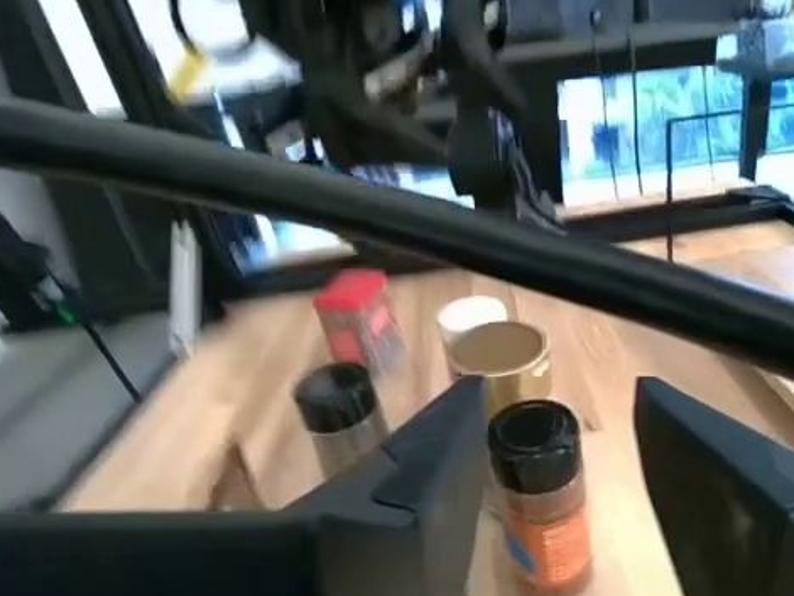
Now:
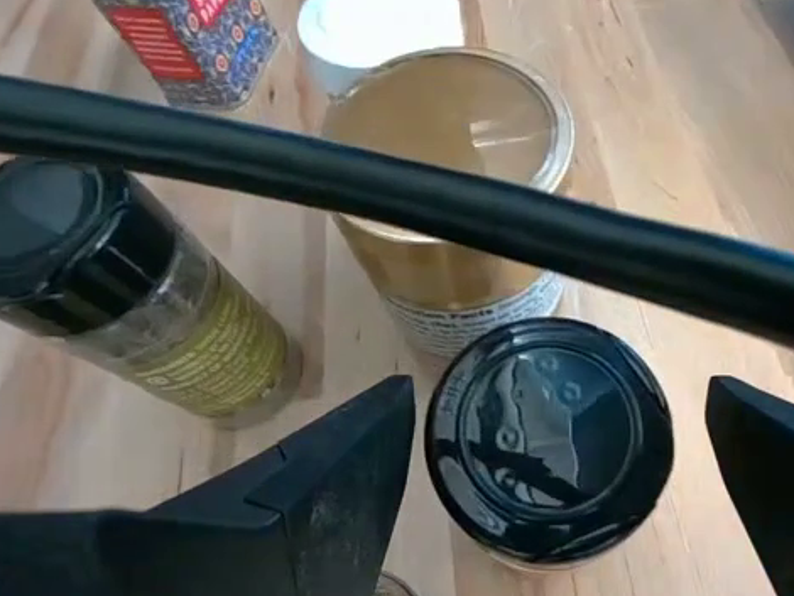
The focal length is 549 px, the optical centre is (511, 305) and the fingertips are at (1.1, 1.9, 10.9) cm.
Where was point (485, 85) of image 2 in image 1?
[513, 332]
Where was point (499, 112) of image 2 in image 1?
[517, 340]
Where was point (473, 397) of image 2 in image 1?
[505, 418]
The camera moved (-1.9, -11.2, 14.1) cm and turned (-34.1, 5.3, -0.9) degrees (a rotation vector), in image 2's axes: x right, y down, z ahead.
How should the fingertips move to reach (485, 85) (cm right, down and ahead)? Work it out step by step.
Same point in image 1: (513, 332)
Lens distortion: small
With the camera's turn undone = (513, 332) rotated by (34.1, -5.3, 0.9) degrees = (459, -30)
Parallax in y = -30 - 85 = -115 px
Pixels from centre = -30 - 305 = -335 px
Depth = (focal length * move down - pixels from centre * move ahead) / parallax = (549 * (-11.2) - (-335) * 14.1) / (-115) = (-6148.8 - (-4723.5)) / (-115) = -1425.3 / (-115) = 12.4 cm
Right of the camera = (x - centre x) * depth / focal length = (485 - 511) * 12.4 / 549 = -0.6 cm
Down from the camera = (y - centre y) * depth / focal length = (85 - 305) * 12.4 / 549 = -5.0 cm
Offset = (right, down, depth) - fingertips = (-0.6, -5.0, 12.4) - (1.1, 1.9, 10.9) = (-1.7, -6.9, 1.5) cm
Is that point where the fingertips would close? no
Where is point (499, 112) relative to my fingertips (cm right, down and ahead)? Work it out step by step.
Same point in image 1: (517, 340)
Lens distortion: small
With the camera's turn undone = (517, 340) rotated by (34.1, -5.3, 0.9) degrees = (464, -19)
Parallax in y = -19 - 112 = -131 px
Pixels from centre = -19 - 305 = -324 px
Depth = (focal length * move down - pixels from centre * move ahead) / parallax = (549 * (-11.2) - (-324) * 14.1) / (-131) = (-6148.8 - (-4568.4)) / (-131) = -1580.4 / (-131) = 12.1 cm
Right of the camera = (x - centre x) * depth / focal length = (499 - 511) * 12.1 / 549 = -0.3 cm
Down from the camera = (y - centre y) * depth / focal length = (112 - 305) * 12.1 / 549 = -4.3 cm
Offset = (right, down, depth) - fingertips = (-0.3, -4.3, 12.1) - (1.1, 1.9, 10.9) = (-1.4, -6.2, 1.2) cm
Is that point where the fingertips would close? no
